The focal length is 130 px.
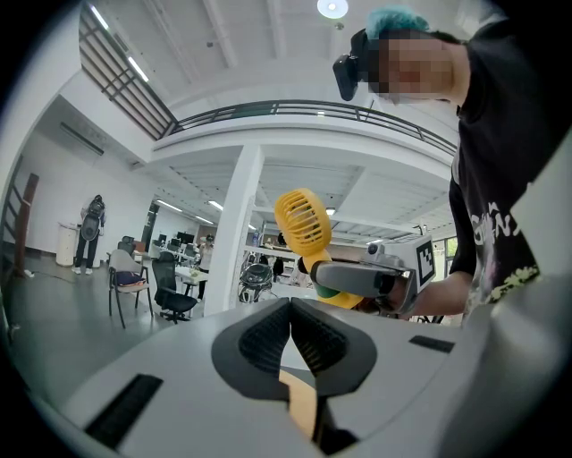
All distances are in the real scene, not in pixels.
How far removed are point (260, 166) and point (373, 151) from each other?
1.398m

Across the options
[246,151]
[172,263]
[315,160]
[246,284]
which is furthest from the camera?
[172,263]

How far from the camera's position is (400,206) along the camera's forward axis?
263.9cm

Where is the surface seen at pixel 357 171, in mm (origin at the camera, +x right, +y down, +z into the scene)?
(1085, -934, 1872)

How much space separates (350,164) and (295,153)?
0.727 meters

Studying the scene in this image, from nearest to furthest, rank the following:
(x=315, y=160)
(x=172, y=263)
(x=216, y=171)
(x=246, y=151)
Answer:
(x=246, y=151) < (x=315, y=160) < (x=172, y=263) < (x=216, y=171)

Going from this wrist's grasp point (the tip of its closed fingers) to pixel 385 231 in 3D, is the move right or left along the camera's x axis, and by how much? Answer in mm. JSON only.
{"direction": "right", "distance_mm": 1193}

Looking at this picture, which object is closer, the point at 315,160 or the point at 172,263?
the point at 315,160

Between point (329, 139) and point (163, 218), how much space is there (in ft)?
21.196

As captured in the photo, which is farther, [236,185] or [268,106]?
[268,106]

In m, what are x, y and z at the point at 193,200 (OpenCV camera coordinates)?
(-3.420, -1.096, 4.241)

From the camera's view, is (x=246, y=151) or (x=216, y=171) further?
(x=216, y=171)

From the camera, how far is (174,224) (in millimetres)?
4780

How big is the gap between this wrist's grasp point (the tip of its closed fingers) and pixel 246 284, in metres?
1.342

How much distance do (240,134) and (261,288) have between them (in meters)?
1.929

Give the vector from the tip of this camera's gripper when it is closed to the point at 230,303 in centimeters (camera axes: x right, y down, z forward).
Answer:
(-60.3, 69.0, 111.5)

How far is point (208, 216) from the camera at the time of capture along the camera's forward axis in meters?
4.941

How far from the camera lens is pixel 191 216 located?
5.004 m

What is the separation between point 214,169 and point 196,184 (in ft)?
3.899

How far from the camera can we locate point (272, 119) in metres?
1.437

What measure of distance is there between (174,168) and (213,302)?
3175 millimetres

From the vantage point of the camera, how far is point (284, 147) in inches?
58.06

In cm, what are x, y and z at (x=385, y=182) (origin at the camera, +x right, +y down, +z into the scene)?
(172.2, -87.0, 201.5)

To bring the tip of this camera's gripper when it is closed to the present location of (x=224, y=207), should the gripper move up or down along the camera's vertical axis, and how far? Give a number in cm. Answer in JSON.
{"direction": "up", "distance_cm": 30.4}

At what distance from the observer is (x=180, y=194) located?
3.819 meters

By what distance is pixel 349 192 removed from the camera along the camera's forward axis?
7.744 feet

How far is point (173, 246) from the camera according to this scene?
167.06 inches
